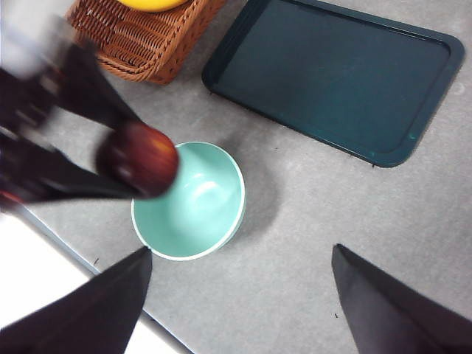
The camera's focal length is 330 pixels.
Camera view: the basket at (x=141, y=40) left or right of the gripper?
left

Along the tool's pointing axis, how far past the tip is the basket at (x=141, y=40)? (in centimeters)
41.0

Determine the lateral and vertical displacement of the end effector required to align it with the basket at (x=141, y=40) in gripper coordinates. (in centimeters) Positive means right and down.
-14.3, -7.9

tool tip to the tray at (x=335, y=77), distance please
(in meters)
0.312

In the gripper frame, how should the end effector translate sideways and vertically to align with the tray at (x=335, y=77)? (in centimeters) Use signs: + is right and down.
10.7, -3.9

